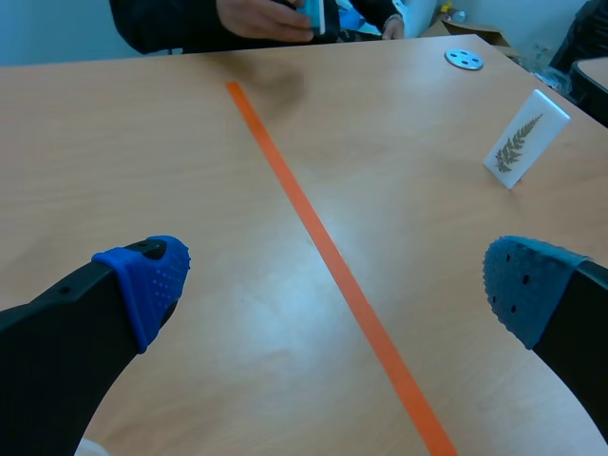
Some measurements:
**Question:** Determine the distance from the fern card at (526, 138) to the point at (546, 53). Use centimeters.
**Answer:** 207.2 centimeters

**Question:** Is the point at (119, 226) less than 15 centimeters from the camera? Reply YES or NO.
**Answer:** NO

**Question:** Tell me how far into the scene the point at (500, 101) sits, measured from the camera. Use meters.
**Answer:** 0.633 meters

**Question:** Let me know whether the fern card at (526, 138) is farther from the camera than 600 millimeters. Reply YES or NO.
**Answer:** NO

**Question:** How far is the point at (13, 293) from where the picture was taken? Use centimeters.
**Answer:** 31.5 centimeters

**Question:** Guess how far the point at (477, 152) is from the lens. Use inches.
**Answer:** 21.0 inches

